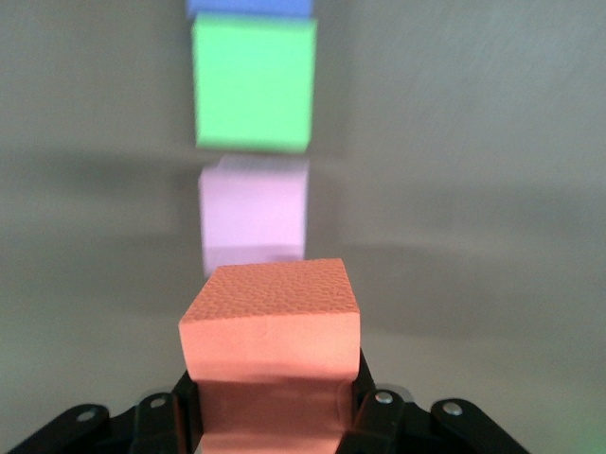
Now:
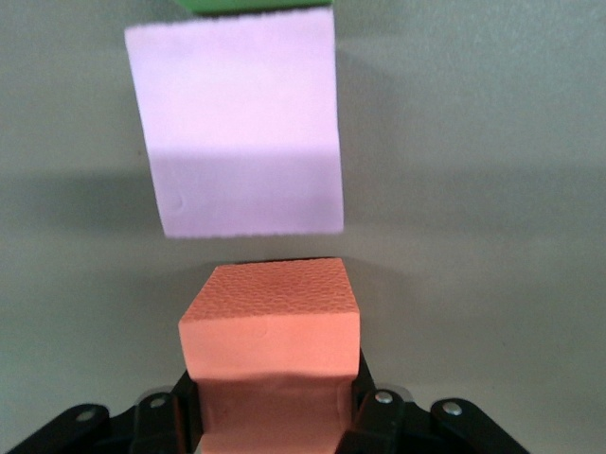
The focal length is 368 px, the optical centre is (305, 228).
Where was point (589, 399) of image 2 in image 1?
[451, 373]
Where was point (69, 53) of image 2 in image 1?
[146, 138]
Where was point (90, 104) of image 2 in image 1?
[154, 169]
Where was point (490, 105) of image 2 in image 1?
[398, 195]
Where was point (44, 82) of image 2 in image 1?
[127, 153]
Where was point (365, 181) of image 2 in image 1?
[322, 231]
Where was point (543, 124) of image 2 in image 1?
[427, 208]
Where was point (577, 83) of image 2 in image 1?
[445, 188]
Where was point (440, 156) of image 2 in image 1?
[368, 221]
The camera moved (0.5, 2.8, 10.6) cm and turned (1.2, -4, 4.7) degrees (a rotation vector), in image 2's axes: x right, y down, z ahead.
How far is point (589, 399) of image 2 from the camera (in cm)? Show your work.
In image 1: (451, 373)
Lens distortion: small
With the camera's turn undone = (451, 373) rotated by (-1.2, 4, -4.7) degrees = (495, 373)
Shift in x = 495 - 589 = -94 px
Pixels from centre = 495 - 305 = 190 px
Depth = (focal length * move right - pixels from centre * move ahead) / shift = (368 * 0.5 - 190 * 10.6) / (-94) = (184 - 2014) / (-94) = -1830 / (-94) = 19.5 cm
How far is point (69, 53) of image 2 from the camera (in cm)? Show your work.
In image 1: (146, 138)
Lens distortion: small
With the camera's turn undone = (146, 138) rotated by (-1.2, 4, -4.7) degrees = (170, 160)
Shift in y = 160 - 53 = 107 px
Pixels from centre = 160 - 228 = -68 px
Depth = (focal length * move down - pixels from centre * move ahead) / shift = (368 * 2.8 - (-68) * 10.6) / 107 = (1030.4 - (-720.8)) / 107 = 1751.2 / 107 = 16.4 cm
